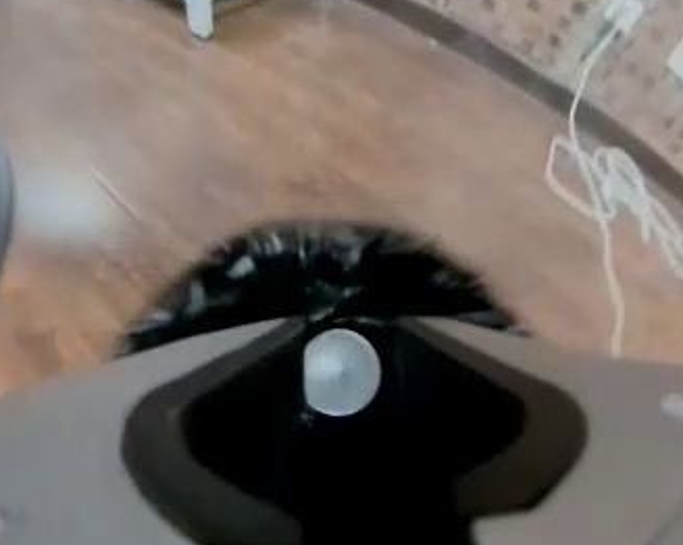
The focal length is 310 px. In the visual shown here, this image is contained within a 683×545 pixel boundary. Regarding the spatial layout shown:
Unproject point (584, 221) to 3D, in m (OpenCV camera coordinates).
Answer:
(0.519, -0.077, 0.579)

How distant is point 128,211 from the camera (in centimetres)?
37.2

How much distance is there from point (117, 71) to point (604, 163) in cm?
122.0

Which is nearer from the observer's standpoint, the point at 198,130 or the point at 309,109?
the point at 198,130

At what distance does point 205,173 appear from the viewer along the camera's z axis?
42.1 cm

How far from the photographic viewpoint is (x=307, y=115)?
51.0cm

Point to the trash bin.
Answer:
[265,256]

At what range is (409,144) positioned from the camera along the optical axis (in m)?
0.54

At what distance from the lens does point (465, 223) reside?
504 millimetres

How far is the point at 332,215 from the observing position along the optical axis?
1.480 ft

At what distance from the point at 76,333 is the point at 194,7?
0.63 m

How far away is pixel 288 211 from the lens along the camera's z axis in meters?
0.44

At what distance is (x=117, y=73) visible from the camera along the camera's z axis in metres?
0.43

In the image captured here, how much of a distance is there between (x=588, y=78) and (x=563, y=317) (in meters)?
0.68

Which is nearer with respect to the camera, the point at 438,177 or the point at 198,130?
the point at 198,130

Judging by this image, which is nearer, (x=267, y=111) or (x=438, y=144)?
(x=267, y=111)

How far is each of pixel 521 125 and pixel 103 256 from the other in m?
0.89

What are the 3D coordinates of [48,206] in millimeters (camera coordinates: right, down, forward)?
(-403, -60, 335)
